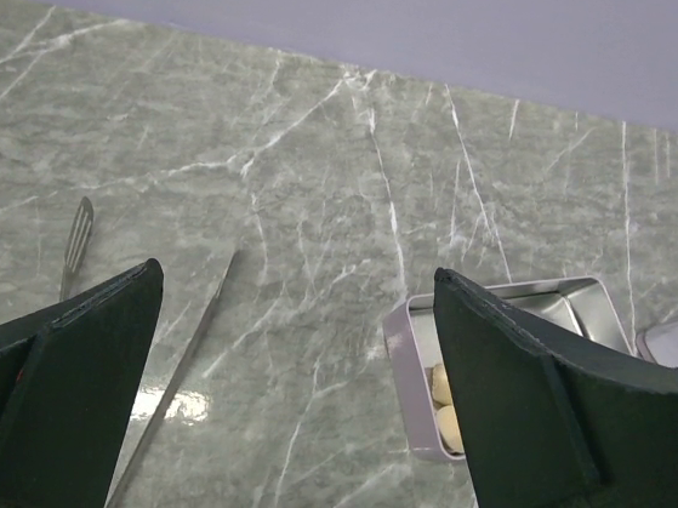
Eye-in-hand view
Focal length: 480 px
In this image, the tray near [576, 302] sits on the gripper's right.
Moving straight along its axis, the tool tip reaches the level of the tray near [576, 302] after 140 millimetres.
